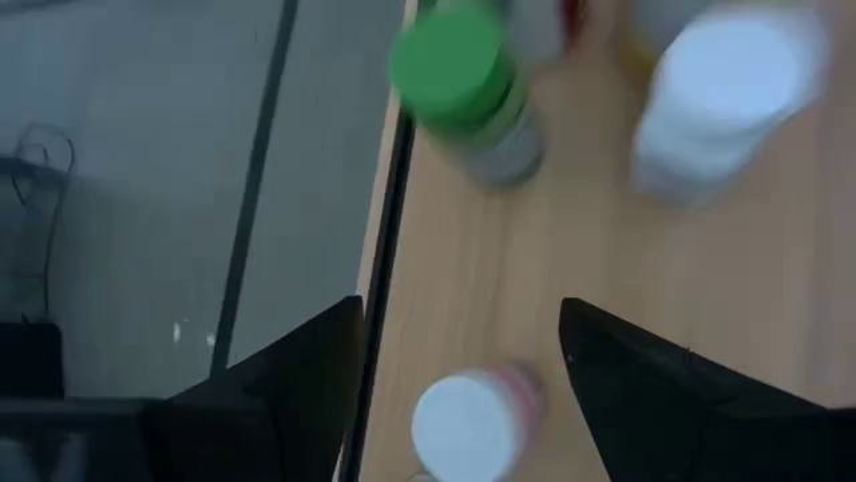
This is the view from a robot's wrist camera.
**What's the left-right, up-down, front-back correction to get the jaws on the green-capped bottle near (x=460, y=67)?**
0.0 cm left, 6.2 cm up, 6.3 cm forward

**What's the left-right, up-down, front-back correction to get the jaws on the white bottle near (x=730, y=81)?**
7.7 cm right, 5.8 cm up, 3.8 cm forward

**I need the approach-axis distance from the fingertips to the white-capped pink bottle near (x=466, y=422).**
2.3 cm

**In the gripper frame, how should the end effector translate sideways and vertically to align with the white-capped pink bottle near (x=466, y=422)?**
0.2 cm right, 5.3 cm down

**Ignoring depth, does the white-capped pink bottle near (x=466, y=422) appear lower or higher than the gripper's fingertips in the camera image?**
lower

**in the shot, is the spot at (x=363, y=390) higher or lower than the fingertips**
lower

